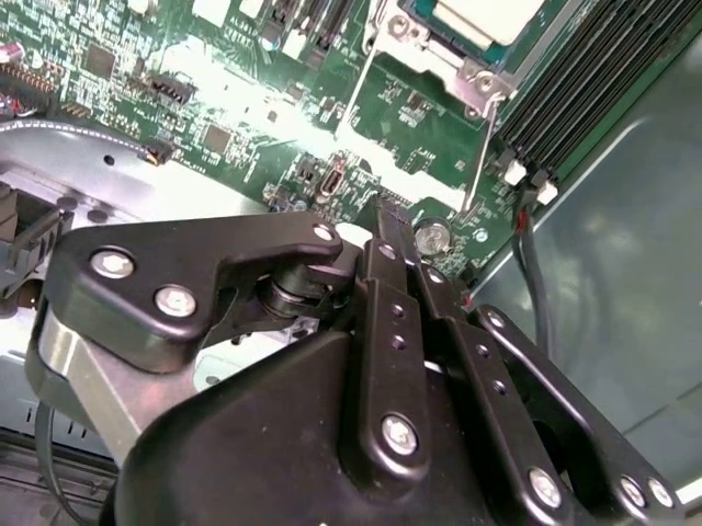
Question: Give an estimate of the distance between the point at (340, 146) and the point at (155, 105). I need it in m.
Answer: 0.090 m.

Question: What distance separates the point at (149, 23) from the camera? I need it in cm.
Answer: 18.5 cm.

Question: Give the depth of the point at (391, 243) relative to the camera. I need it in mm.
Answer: 136 mm.

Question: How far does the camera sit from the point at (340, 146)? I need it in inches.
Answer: 8.5 in.

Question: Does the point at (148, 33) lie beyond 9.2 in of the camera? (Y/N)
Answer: N.

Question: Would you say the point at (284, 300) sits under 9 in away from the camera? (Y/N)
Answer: Y.

